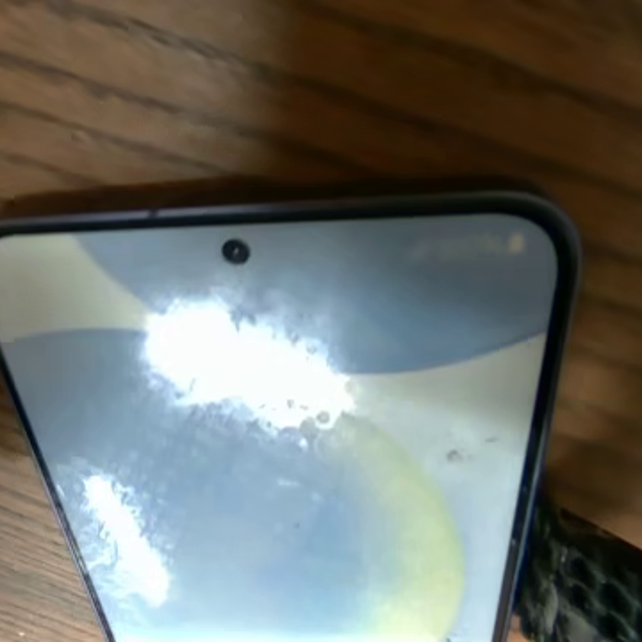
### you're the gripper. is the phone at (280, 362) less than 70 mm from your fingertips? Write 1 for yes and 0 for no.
1

